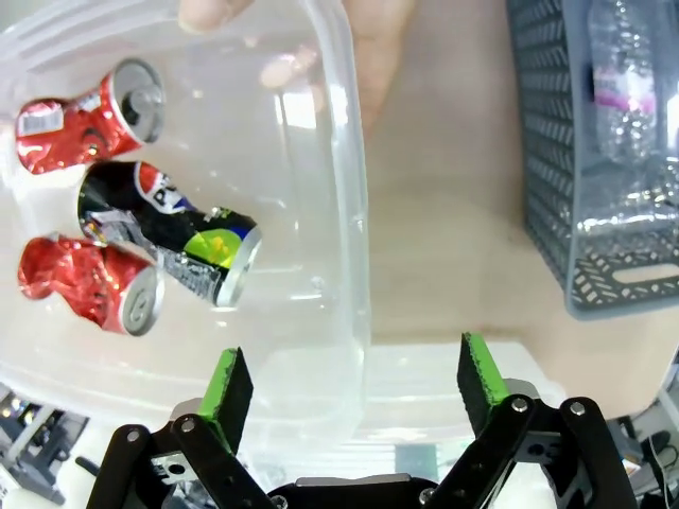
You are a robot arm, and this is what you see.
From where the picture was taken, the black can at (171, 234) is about 17.8 cm away.
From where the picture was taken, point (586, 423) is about 8.0 cm away.
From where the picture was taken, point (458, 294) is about 36.1 cm away.
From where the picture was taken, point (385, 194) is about 32.6 cm away.
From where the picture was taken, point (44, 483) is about 49.9 cm away.
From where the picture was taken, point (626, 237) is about 30.5 cm away.
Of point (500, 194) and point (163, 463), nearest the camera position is point (163, 463).
